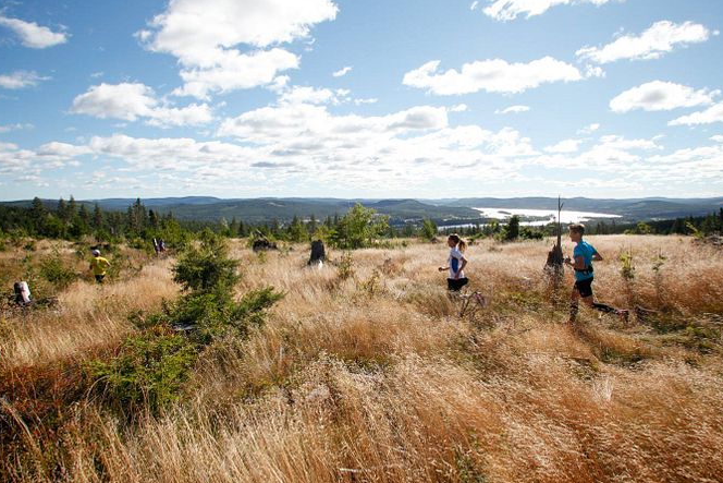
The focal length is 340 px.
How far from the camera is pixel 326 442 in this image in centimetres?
280

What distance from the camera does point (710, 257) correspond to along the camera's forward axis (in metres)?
11.4

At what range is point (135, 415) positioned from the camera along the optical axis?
3.56 m

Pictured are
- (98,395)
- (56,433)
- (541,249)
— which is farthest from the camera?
(541,249)

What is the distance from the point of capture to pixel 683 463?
2.24 metres

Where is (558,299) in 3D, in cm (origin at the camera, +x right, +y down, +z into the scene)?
(505, 150, 840)

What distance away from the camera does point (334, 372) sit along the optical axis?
4.15m

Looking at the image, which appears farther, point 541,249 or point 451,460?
point 541,249

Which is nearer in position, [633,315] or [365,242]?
[633,315]

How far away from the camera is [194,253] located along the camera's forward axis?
8044 mm

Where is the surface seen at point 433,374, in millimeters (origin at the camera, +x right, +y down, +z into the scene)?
(842, 1535, 3806)

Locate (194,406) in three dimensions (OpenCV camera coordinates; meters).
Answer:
(-1.77, 1.76, 3.64)

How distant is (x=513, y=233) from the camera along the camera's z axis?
36495 millimetres

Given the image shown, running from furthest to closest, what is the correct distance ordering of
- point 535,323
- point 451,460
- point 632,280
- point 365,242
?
point 365,242, point 632,280, point 535,323, point 451,460

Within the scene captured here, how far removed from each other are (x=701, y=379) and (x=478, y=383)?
7.08 feet

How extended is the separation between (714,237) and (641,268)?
14.1m

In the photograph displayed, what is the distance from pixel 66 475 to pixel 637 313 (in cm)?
949

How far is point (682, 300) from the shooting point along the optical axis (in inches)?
284

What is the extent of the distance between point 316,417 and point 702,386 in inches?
146

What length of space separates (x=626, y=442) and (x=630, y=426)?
0.72 ft

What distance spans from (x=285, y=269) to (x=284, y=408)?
36.0 feet

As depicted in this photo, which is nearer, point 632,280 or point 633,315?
point 633,315

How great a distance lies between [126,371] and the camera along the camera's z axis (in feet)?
12.6
